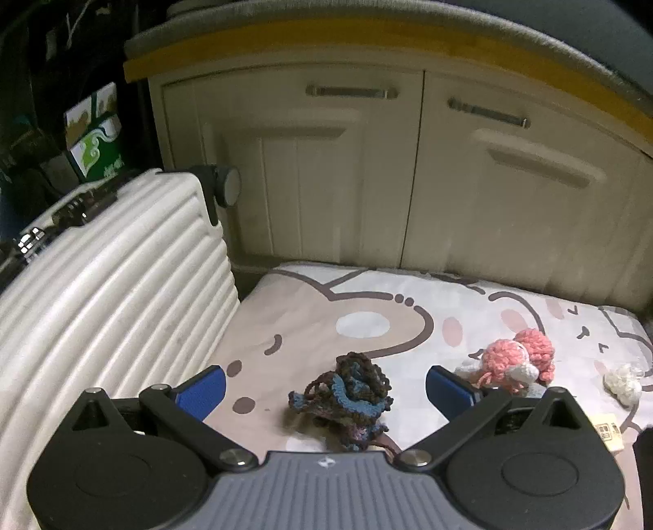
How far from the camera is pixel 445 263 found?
17.14 inches

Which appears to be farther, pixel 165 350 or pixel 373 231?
pixel 373 231

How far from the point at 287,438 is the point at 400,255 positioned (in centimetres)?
30.4

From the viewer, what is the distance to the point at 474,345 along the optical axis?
34.4 cm

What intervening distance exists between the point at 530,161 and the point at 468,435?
0.388m

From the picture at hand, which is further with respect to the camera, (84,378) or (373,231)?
(373,231)

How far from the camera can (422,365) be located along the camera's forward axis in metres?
0.326

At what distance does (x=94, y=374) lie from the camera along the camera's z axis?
0.566 feet

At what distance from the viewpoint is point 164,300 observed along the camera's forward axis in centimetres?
25.6

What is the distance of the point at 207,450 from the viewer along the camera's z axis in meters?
0.062

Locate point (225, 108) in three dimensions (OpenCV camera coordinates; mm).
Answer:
(-132, -250, 331)

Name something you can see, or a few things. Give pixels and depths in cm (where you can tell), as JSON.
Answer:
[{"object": "cushioned mat", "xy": [326, 309], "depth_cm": 39.7}, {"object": "cream cabinet", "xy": [408, 171], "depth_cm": 35.6}, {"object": "yellow-orange band", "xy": [367, 36]}, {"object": "white ribbed suitcase", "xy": [102, 285], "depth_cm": 17.8}]

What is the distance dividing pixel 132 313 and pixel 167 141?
0.303 m

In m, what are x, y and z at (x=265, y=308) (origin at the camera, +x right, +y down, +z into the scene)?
(-0.081, 0.016, 0.403)

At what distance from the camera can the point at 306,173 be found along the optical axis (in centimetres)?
38.5

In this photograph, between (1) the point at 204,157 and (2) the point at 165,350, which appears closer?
(2) the point at 165,350

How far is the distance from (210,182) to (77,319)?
20.7cm

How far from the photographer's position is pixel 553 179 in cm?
30.2
